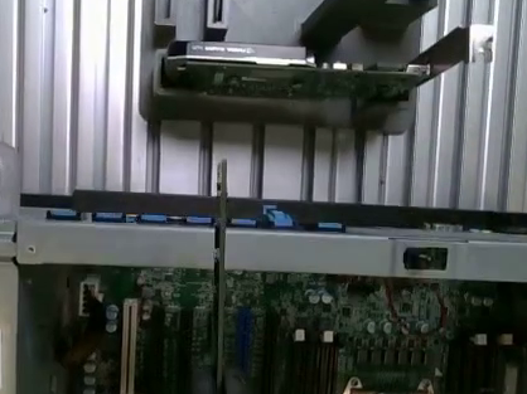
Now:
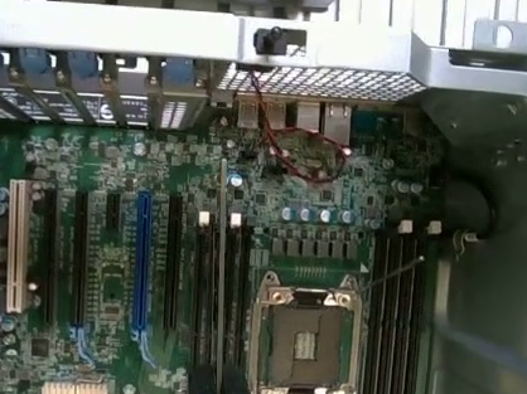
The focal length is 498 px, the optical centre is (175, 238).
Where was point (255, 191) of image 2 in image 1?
[341, 305]
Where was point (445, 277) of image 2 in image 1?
[512, 380]
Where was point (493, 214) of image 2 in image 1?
out of view
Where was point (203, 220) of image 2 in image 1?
[300, 338]
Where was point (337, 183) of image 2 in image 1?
[415, 296]
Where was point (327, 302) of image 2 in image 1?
out of view
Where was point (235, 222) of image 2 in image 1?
[328, 339]
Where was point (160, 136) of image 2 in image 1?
hidden
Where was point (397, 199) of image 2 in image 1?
[469, 309]
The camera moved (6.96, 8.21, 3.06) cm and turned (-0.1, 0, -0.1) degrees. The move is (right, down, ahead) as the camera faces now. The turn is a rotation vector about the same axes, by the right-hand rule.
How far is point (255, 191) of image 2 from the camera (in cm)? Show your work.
Same point in image 1: (341, 305)
Lens distortion: small
With the camera's turn undone = (341, 305) rotated by (0.1, 0, 0.1) degrees = (341, 304)
Shift in y = 304 − 191 = 113 px
Pixels from centre = 304 − 238 = 66 px
Depth = (focal length × move down − pixels from centre × move ahead) ÷ shift = (498 × 8.21 − 66 × 3.06) ÷ 113 = (4088.58 − 201.96) ÷ 113 = 3886.62 ÷ 113 = 34.4 cm
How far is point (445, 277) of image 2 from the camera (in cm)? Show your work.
Same point in image 1: (512, 380)
Lens distortion: too large to triangulate
Estimated depth ≈ 34.8 cm
